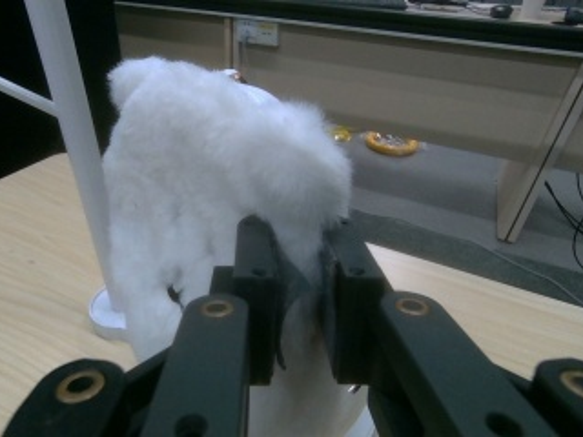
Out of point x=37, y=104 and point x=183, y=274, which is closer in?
point x=183, y=274
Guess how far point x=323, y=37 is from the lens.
~1.45 meters
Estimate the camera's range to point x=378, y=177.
~1.94 meters
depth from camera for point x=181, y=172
~0.12 meters
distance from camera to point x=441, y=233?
~1.60 meters
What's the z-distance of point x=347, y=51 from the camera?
~1.45 meters
